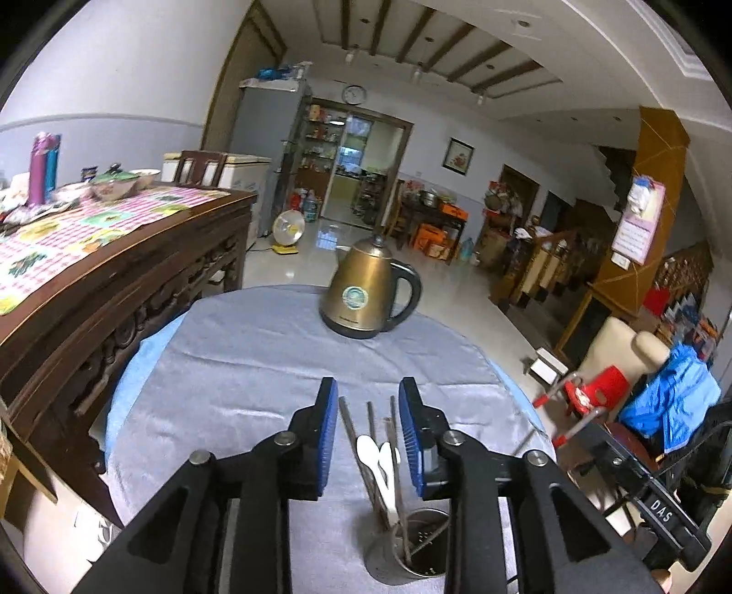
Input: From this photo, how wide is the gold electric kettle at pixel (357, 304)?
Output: 21.6 cm
